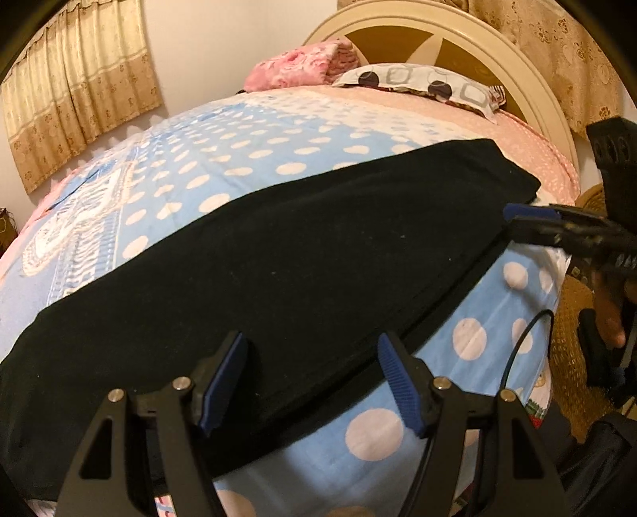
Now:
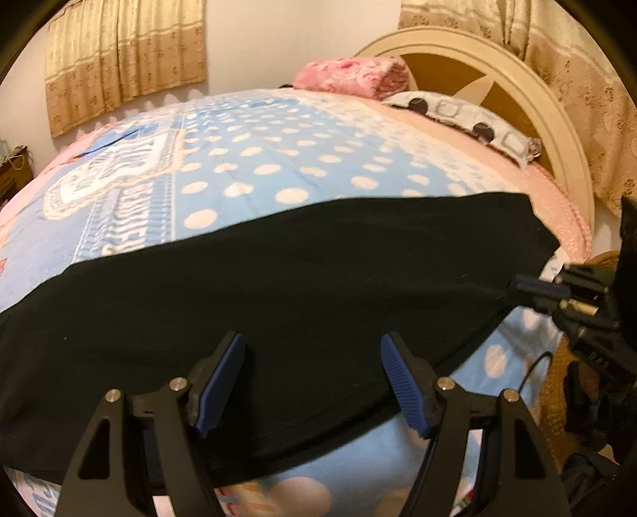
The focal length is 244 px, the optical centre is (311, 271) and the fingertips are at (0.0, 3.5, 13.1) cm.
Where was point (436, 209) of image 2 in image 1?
[377, 171]
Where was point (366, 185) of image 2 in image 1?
[293, 170]
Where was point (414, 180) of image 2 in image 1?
[352, 152]
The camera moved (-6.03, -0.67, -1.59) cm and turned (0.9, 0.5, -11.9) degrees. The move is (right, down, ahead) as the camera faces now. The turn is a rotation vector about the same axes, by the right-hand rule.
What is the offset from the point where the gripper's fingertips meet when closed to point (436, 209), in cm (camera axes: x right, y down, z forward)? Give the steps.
In image 1: (377, 171)
Lens distortion: too large to triangulate
Estimated depth ≈ 21.8 cm
Right of the camera ≈ 12.6 cm
Down from the camera ≈ -6.3 cm
Offset = (right, down, depth) − fingertips = (12.6, -6.3, 21.8) − (0.0, 3.5, 13.1) = (12.6, -9.8, 8.7) cm
Between the fingers? no
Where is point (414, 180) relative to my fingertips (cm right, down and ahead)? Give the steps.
In image 1: (352, 152)
Lens distortion: too large to triangulate
Estimated depth ≈ 28.1 cm
Right of the camera ≈ 13.4 cm
Down from the camera ≈ -11.9 cm
Offset = (right, down, depth) − fingertips = (13.4, -11.9, 28.1) − (0.0, 3.5, 13.1) = (13.4, -15.4, 15.0) cm
Between the fingers? no
